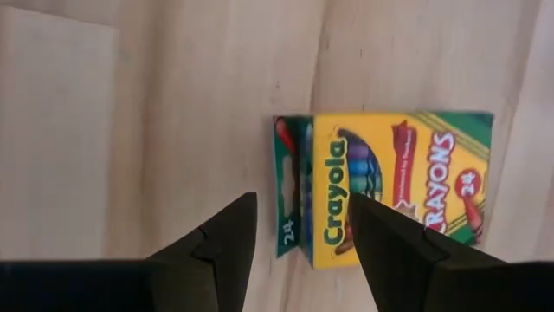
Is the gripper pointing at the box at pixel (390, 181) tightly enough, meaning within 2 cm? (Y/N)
N

